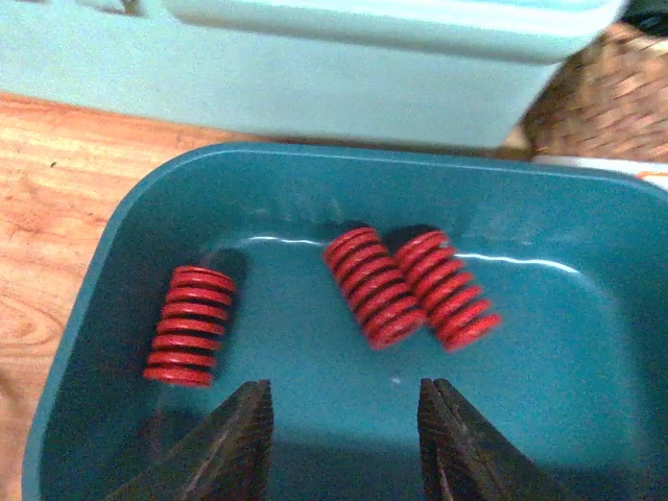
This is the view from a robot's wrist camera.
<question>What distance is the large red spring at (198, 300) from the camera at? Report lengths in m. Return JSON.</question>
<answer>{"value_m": 0.189}</answer>
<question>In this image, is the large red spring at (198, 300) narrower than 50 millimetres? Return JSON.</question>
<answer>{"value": true}</answer>
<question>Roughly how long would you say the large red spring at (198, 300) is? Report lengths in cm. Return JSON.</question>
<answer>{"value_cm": 5.3}</answer>
